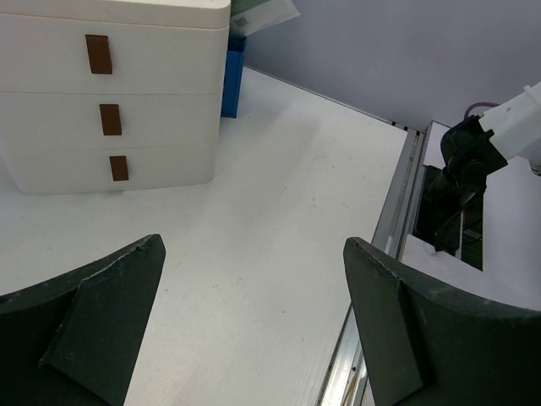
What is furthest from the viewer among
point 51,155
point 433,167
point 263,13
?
point 433,167

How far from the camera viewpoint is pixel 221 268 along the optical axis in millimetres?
419

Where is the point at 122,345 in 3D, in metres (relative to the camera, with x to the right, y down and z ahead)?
(-0.047, 0.046, 0.110)

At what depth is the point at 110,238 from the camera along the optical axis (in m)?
0.420

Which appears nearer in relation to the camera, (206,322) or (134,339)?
(134,339)

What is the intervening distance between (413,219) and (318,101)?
36.4cm

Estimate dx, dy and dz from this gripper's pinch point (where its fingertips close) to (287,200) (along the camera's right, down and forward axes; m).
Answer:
(0.043, -0.027, 0.374)

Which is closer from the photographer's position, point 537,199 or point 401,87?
point 537,199

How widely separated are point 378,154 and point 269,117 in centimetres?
23.0

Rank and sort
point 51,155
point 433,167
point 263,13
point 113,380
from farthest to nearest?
point 433,167
point 263,13
point 51,155
point 113,380

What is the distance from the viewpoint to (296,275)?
433 millimetres

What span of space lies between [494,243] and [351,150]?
0.291m

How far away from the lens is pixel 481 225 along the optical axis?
569 mm

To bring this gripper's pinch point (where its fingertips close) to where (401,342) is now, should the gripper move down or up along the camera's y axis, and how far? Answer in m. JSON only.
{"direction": "down", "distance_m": 0.019}

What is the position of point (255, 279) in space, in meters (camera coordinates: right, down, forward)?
(-0.011, 0.092, 0.417)

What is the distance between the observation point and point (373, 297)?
0.110 m

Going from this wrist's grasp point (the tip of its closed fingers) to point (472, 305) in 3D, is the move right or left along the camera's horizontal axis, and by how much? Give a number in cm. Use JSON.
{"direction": "right", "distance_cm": 5.0}

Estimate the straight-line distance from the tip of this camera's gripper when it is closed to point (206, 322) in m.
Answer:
0.254

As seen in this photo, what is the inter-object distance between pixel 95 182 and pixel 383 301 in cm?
44.3

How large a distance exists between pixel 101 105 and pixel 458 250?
0.541 meters

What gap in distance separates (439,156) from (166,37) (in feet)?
1.902

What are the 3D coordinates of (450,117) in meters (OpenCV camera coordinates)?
(0.427, -0.202, 0.754)

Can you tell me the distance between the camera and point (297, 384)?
342 millimetres

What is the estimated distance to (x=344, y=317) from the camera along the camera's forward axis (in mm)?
404

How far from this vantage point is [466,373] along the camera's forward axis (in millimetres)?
61

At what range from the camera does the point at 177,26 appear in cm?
33.7

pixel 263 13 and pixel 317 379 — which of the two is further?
pixel 263 13
